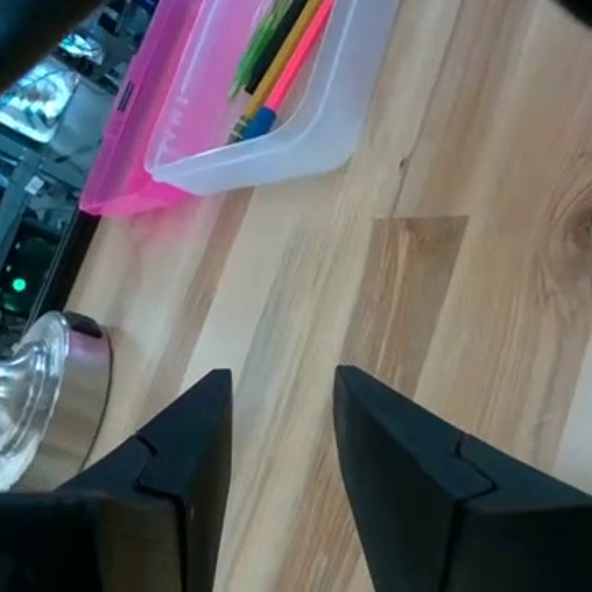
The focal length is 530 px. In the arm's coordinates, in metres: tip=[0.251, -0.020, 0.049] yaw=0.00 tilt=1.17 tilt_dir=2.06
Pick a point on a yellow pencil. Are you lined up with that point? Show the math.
Yellow pencil: at (263, 91)
Where the gripper would land if lowered vertically: (455, 461)
Gap right in the image ≈ -0.049 m
Gap up in the image ≈ 0.207 m
Image right, in the arm's axes = (cos(yaw), sin(yaw)) = (cos(0.00), sin(0.00)) = (1.000, 0.000)
Image up, in the arm's axes = (-sin(yaw), cos(yaw)) = (0.000, 1.000)
Move = gap right · image right + gap up · image up = -0.049 · (1.000, 0.000) + 0.207 · (0.000, 1.000) = (-0.049, 0.207) m
New position = tip + move = (0.251, -0.020) + (-0.049, 0.207) = (0.202, 0.187) m
Distance to move = √((-0.049)² + 0.207²) = 0.213 m
Lined up (within 0.02 m)? 0.213 ≥ 0.02, so no
